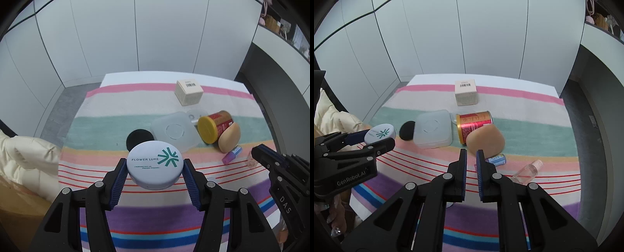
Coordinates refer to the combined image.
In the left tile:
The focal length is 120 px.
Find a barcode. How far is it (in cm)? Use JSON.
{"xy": [191, 85], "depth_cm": 26.3}
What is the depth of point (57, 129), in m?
0.767
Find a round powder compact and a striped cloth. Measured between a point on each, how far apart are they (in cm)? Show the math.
Round powder compact: pixel (155, 165), depth ≈ 10.8 cm
Striped cloth: pixel (97, 120), depth ≈ 26.1 cm
Gap across the image ≈ 14.9 cm
Depth gap = 26.1 - 10.8 = 15.3 cm
Total distance = sqrt(gap across the image^2 + depth gap^2) = sqrt(14.9^2 + 15.3^2) = 21.4 cm
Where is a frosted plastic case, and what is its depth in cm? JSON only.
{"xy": [174, 134], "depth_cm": 22.1}
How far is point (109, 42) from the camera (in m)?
0.671
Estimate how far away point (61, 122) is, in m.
0.801
